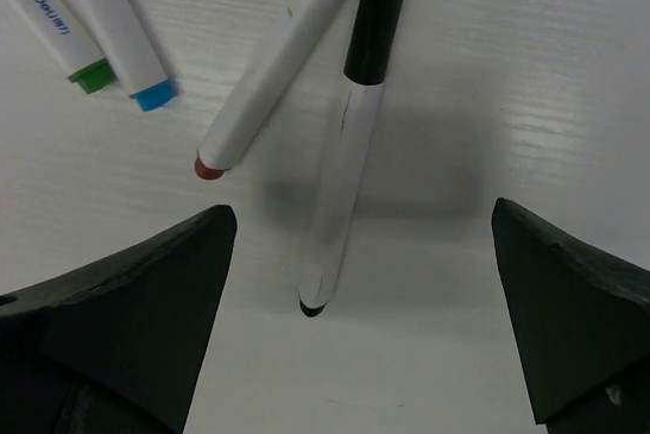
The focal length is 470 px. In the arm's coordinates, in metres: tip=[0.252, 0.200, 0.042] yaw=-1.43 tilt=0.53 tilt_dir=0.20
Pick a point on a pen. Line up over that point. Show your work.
Pen: pixel (325, 239)
Spot straight below the gripper: (365, 191)
Error right in the picture ≈ -0.016 m
Error up in the picture ≈ -0.019 m
Picture right, in the arm's axes = (cos(yaw), sin(yaw)) = (cos(-1.43), sin(-1.43)) = (0.140, -0.990)
Picture up, in the arm's axes = (-sin(yaw), cos(yaw)) = (0.990, 0.140)
Move = error right × picture right + error up × picture up = -0.016 × (0.140, -0.990) + (-0.019) × (0.990, 0.140) = (-0.021, 0.013) m
New position = tip + move = (0.252, 0.200) + (-0.021, 0.013) = (0.231, 0.213) m
Length of the move = √((-0.021)² + 0.013²) = 0.025 m
Lined up before the move (within 0.02 m)? 0.025 ≥ 0.02, so no
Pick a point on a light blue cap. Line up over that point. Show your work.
Light blue cap: pixel (153, 96)
Spot straight below the gripper: (365, 191)
Error right in the picture ≈ -0.066 m
Error up in the picture ≈ 0.036 m
Picture right, in the arm's axes = (cos(yaw), sin(yaw)) = (cos(-1.43), sin(-1.43)) = (0.140, -0.990)
Picture up, in the arm's axes = (-sin(yaw), cos(yaw)) = (0.990, 0.140)
Move = error right × picture right + error up × picture up = -0.066 × (0.140, -0.990) + 0.036 × (0.990, 0.140) = (0.026, 0.070) m
New position = tip + move = (0.252, 0.200) + (0.026, 0.070) = (0.278, 0.270) m
Length of the move = √(0.026² + 0.070²) = 0.075 m
Lined up before the move (within 0.02 m)? 0.075 ≥ 0.02, so no
